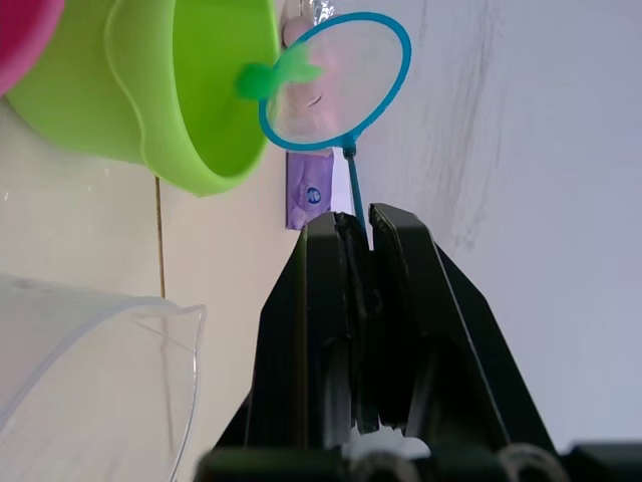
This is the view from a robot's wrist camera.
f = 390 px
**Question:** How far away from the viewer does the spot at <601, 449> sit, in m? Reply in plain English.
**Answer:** The spot at <601, 449> appears at a camera distance of 0.053 m.

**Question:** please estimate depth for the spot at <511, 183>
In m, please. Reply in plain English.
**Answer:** Relative to the camera, the spot at <511, 183> sits at a depth of 0.665 m.

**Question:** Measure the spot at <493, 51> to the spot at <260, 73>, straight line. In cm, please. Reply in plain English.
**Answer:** From the spot at <493, 51> to the spot at <260, 73> it is 56.5 cm.

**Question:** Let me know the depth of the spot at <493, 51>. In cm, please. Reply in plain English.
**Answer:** The depth of the spot at <493, 51> is 61.5 cm.

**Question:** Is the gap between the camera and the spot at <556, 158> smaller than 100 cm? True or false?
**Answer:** True.

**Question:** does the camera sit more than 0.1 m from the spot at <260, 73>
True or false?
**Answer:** True.

